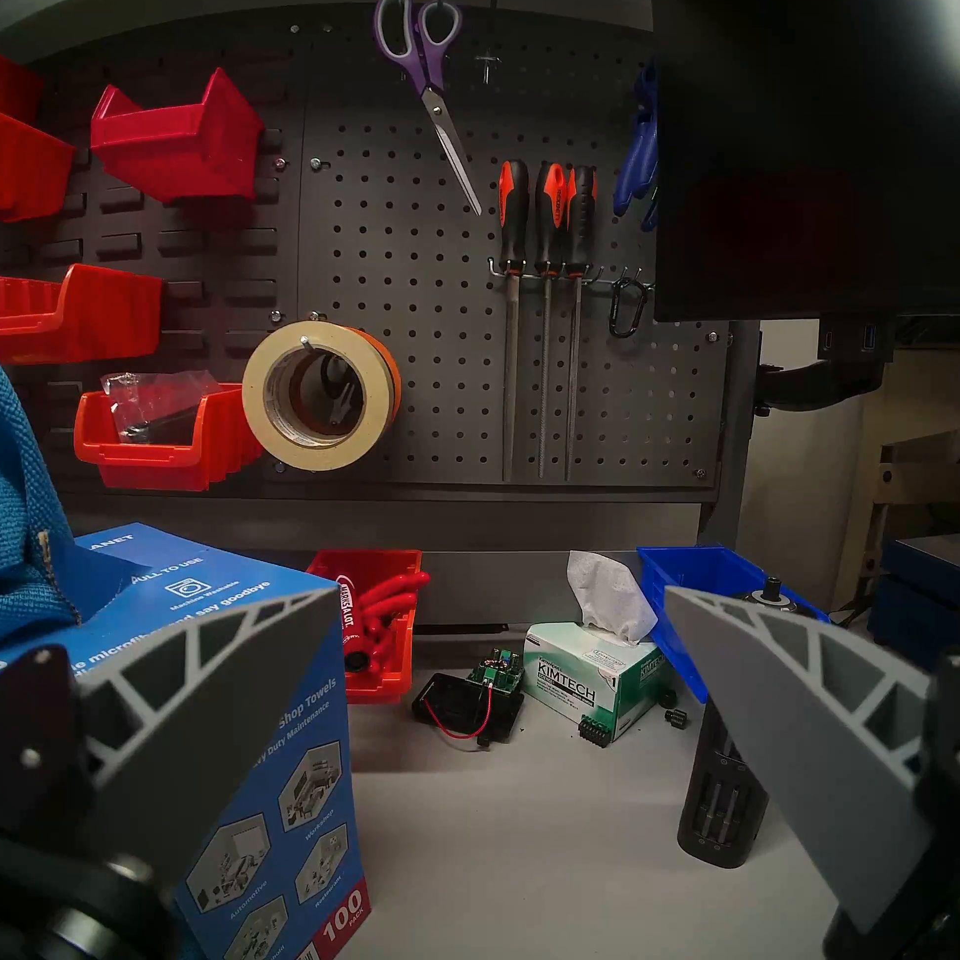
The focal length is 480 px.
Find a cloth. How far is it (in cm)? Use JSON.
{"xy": [613, 603], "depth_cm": 49.4}
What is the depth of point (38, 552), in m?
0.155
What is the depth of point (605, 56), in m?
0.448
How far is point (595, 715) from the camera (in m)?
0.447
